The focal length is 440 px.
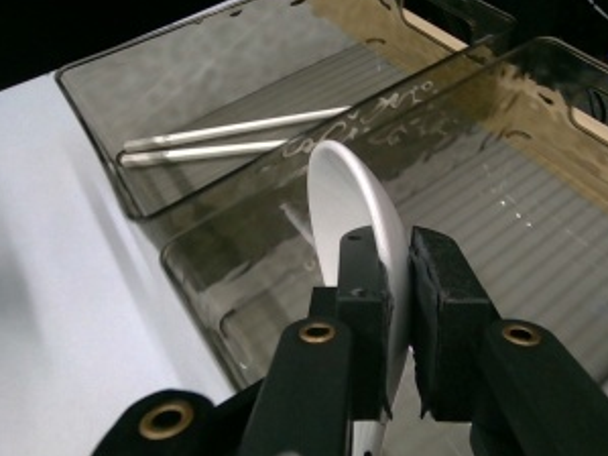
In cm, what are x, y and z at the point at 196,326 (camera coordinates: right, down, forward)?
(-6.1, 5.7, 26.1)

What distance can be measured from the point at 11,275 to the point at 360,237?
28.9 centimetres

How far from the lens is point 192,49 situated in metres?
0.34

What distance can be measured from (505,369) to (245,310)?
0.701 feet

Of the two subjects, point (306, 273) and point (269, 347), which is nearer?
point (269, 347)

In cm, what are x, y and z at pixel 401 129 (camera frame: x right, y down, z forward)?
(5.9, -6.0, 26.3)

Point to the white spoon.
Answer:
(352, 202)

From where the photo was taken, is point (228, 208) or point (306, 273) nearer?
point (228, 208)

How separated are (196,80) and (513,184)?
0.819ft

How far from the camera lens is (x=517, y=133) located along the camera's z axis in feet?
1.00

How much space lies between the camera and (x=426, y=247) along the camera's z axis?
0.09 metres

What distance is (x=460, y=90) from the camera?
0.27 metres

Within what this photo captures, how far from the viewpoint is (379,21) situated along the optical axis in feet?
1.28

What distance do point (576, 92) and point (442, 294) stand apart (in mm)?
255

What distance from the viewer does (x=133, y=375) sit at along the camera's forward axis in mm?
251

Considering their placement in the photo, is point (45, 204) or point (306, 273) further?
point (45, 204)

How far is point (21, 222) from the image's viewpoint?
33.3 centimetres

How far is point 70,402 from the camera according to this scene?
24.8cm
